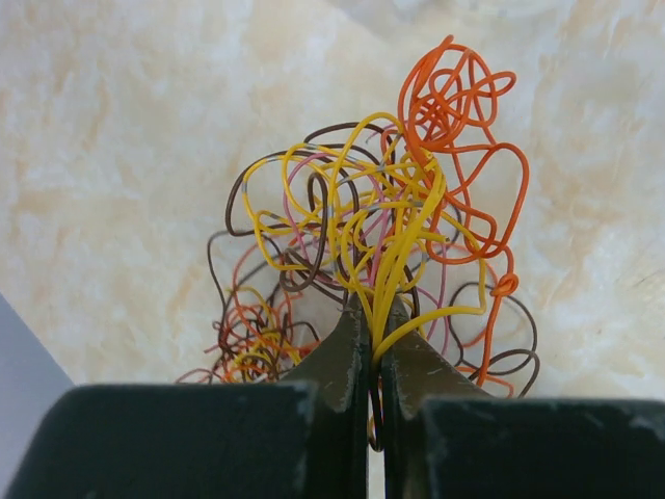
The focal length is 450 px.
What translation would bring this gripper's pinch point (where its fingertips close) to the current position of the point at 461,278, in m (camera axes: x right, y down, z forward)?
(0.056, -0.004, 0.092)

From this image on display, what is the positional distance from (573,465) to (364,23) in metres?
0.267

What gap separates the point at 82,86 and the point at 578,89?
35.0 cm

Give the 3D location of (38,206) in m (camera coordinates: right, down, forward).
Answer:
(-0.244, -0.036, 0.398)

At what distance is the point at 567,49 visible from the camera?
207mm

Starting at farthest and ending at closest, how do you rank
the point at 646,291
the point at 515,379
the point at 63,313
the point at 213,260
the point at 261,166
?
the point at 63,313
the point at 213,260
the point at 261,166
the point at 515,379
the point at 646,291

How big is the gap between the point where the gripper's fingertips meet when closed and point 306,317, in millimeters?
146

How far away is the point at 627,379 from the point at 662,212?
0.084 meters

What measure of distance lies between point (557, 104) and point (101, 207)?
12.95 inches

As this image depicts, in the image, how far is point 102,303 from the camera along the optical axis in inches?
14.73

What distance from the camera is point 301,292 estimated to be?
0.288 meters

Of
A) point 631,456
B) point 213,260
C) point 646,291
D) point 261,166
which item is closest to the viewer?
point 631,456

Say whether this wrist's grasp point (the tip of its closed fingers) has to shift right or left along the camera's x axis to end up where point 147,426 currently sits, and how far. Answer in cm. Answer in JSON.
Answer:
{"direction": "left", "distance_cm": 2.9}

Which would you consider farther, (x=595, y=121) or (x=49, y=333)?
(x=49, y=333)

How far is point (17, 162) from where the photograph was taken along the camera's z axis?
406 mm

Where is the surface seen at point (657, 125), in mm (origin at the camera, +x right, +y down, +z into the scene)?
(151, -58, 193)

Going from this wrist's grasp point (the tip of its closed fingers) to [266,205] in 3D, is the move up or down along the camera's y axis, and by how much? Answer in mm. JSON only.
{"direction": "up", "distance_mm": 48}

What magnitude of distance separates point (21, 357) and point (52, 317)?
0.247ft

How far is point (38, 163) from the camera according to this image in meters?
0.393

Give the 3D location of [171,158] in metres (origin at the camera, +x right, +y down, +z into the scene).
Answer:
(-0.112, -0.064, 0.328)

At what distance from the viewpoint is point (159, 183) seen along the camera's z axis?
335 millimetres

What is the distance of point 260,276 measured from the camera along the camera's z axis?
30.2 centimetres

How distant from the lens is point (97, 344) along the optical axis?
381 mm

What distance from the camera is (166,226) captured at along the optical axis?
336mm

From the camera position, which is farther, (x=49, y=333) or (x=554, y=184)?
(x=49, y=333)

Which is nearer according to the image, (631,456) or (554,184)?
(631,456)

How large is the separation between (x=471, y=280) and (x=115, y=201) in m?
0.272
